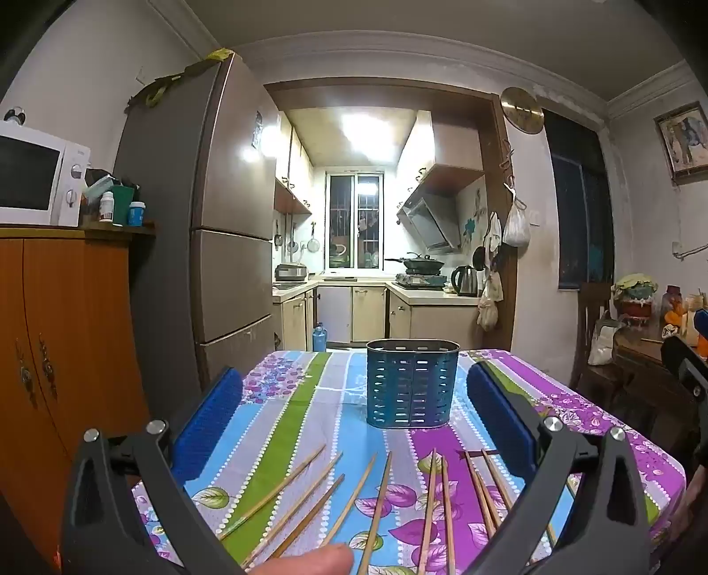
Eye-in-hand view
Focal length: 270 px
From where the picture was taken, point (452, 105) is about 1.38 meters away.
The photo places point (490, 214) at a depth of 1.50 meters.
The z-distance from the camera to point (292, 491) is 0.26 meters.
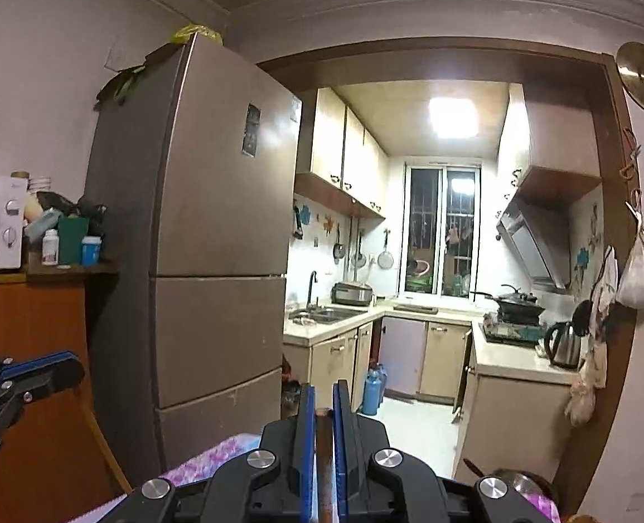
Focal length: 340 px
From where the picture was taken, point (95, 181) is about 1.01 meters away.
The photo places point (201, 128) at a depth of 0.84 meters.
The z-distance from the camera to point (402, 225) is 3.36 meters.
